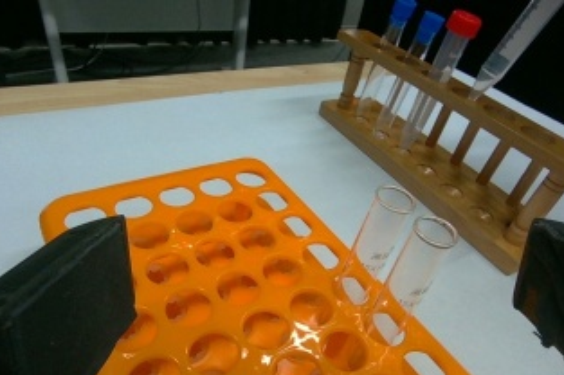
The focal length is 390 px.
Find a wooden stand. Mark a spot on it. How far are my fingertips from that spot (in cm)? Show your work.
Where the fingertips would meet: at (319, 243), depth ≈ 11.4 cm
Wooden stand: at (489, 213), depth ≈ 30.0 cm
Forward = object depth - fingertip depth = 30.0 - 11.4 = 18.6 cm
Right of the fingertips ≈ 14.7 cm
Down from the fingertips ≈ -1.0 cm
Straight-line distance = √(forward² + right² + down²) = √(18.6² + 14.7² + (-1.0)²) = 23.7 cm
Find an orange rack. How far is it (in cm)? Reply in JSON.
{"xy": [247, 356], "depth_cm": 14.3}
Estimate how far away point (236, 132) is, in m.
0.36
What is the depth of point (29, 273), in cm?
6.2
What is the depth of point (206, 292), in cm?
16.2
